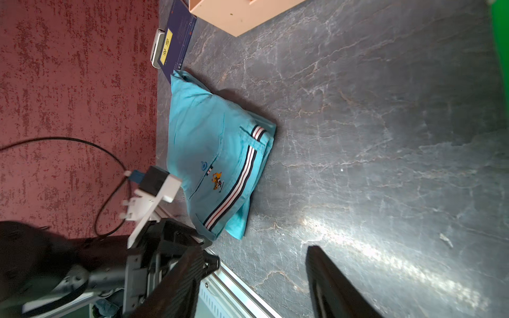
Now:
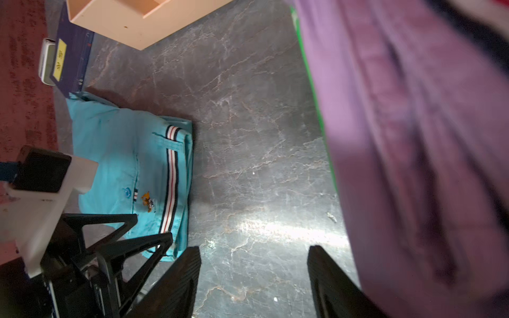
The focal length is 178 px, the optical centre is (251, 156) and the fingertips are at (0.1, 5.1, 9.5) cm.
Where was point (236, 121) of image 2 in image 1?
[330, 112]
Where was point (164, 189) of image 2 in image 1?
[236, 176]
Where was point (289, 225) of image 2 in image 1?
[379, 235]
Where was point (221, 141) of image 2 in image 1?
[307, 131]
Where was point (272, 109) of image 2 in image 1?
[379, 102]
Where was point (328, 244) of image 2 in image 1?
[433, 270]
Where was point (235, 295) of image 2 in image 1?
[298, 285]
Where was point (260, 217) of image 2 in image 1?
[343, 217]
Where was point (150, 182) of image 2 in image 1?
[225, 165]
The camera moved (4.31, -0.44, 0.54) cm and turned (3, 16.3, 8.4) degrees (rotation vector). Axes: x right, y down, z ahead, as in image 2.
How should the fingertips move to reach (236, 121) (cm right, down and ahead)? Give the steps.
Same point in image 1: (330, 112)
Lens distortion: small
With the camera's turn undone = (330, 112) rotated by (-3, -16.3, -8.4) degrees = (269, 118)
Shift in x = 269 - 236 = 33 px
Pixels from centre = 269 - 251 = 18 px
Depth = (focal length * move right - pixels from centre * move ahead) / shift = (178 * 4.31 - 18 * 0.54) / 33 = (767.18 - 9.72) / 33 = 757.46 / 33 = 23.0 cm
Right of the camera: about -1.9 cm
Down from the camera: about -4.3 cm
From the fingertips = (right, down, depth) - fingertips = (-1.9, -4.3, 23.0) - (0.1, 5.1, 9.5) = (-2.0, -9.4, 13.5) cm
If I closed now, would that point be between the fingertips? no
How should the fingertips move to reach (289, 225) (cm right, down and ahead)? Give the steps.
Same point in image 1: (379, 235)
Lens distortion: small
With the camera's turn undone = (379, 235) rotated by (-3, -16.3, -8.4) degrees = (324, 220)
Shift in x = 324 - 289 = 35 px
Pixels from centre = 324 - 251 = 73 px
Depth = (focal length * move right - pixels from centre * move ahead) / shift = (178 * 4.31 - 73 * 0.54) / 35 = (767.18 - 39.42) / 35 = 727.76 / 35 = 20.8 cm
Right of the camera: about 4.5 cm
Down from the camera: about 7.5 cm
From the fingertips = (right, down, depth) - fingertips = (4.5, 7.5, 20.8) - (0.1, 5.1, 9.5) = (4.4, 2.4, 11.3) cm
If I closed now, would that point be between the fingertips? no
